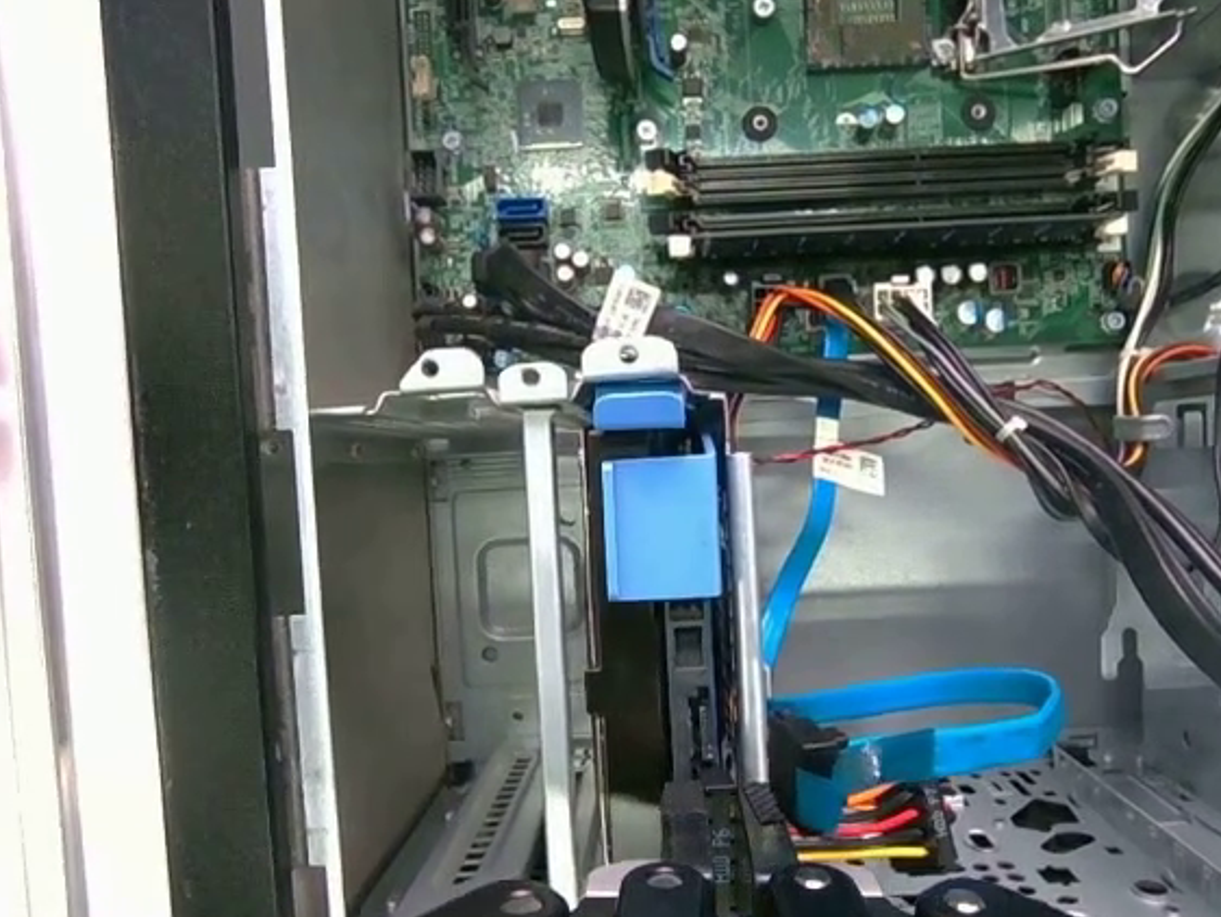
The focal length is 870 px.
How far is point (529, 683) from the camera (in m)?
0.31
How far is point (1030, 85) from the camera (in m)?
0.29
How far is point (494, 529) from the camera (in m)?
0.31
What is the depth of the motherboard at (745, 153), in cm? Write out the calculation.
Real size ~ 23.7 cm
Edge pixels: (409, 153), (1128, 153)
Size in pixels = 1128 - 409 = 719 px
Distance = focal length * real size / size in pixels = 870 * 23.7 / 719 = 28.7 cm
